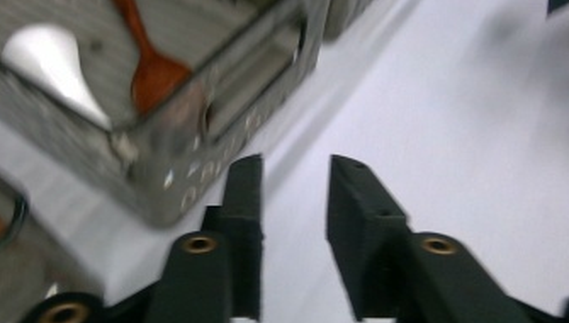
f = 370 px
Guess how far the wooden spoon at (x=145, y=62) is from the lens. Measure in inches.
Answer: 8.5in
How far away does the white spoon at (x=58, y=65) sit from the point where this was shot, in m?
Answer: 0.207m
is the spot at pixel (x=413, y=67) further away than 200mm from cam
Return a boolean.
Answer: True
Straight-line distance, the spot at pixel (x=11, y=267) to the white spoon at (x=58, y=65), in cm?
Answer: 15.4cm
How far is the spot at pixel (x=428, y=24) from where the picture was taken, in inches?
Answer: 11.2in
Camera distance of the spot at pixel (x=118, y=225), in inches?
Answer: 6.7in
